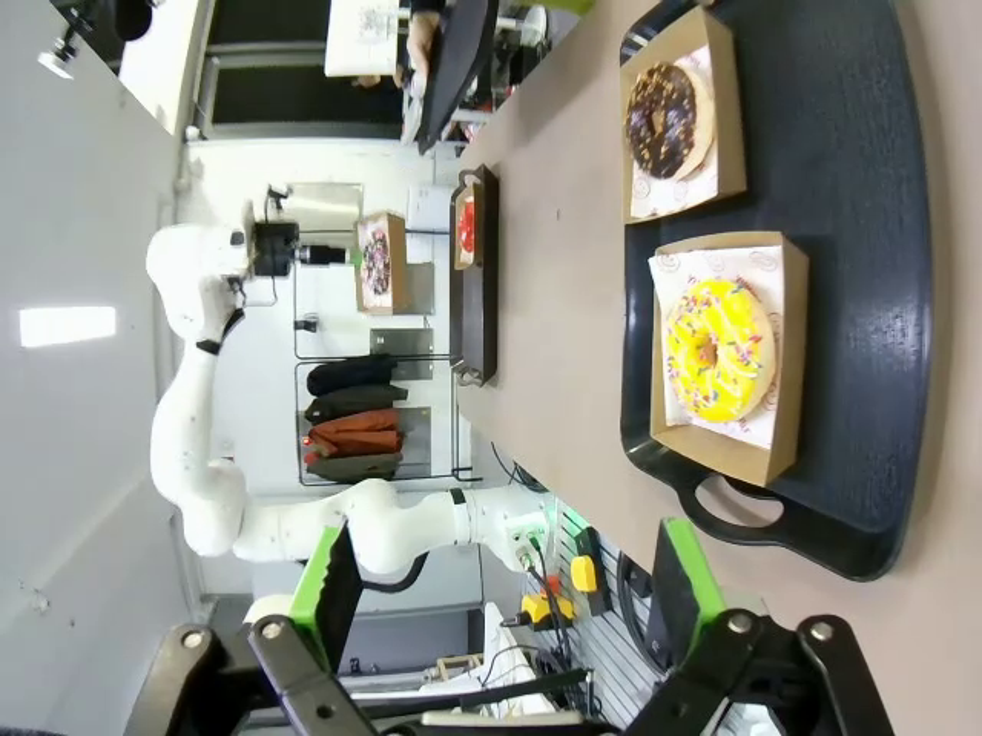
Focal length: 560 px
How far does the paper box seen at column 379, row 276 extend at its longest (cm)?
14.1 cm
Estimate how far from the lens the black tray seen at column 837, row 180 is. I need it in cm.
26.0 cm
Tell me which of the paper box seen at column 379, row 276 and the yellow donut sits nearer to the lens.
The yellow donut
